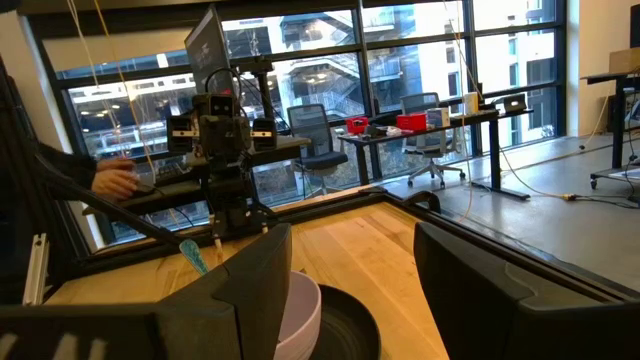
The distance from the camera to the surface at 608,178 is 3157 millimetres.
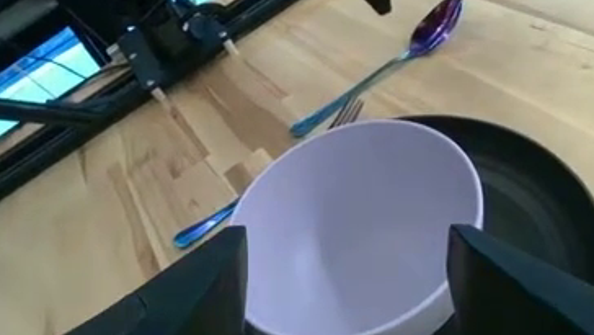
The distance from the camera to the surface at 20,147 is 694 millimetres.
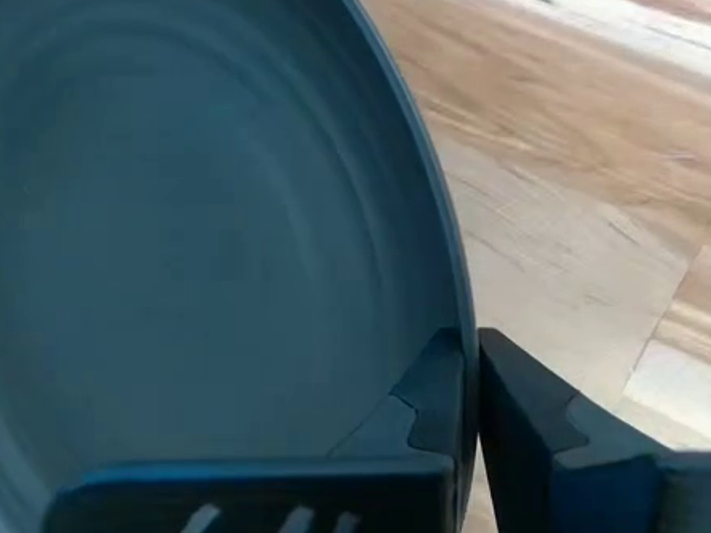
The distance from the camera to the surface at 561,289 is 136 millimetres.
